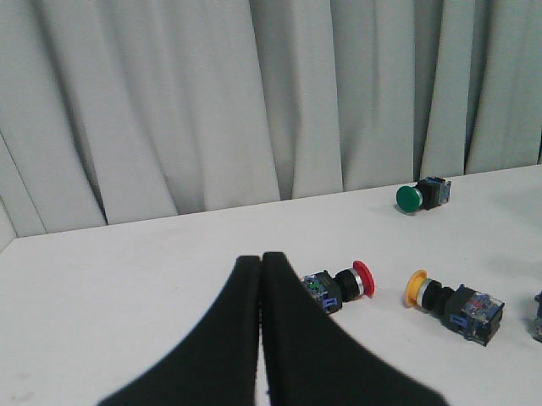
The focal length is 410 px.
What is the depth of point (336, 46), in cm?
59.8
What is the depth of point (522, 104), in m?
0.630
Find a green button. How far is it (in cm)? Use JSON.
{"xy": [409, 196], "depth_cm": 56.9}
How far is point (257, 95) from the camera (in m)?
0.593
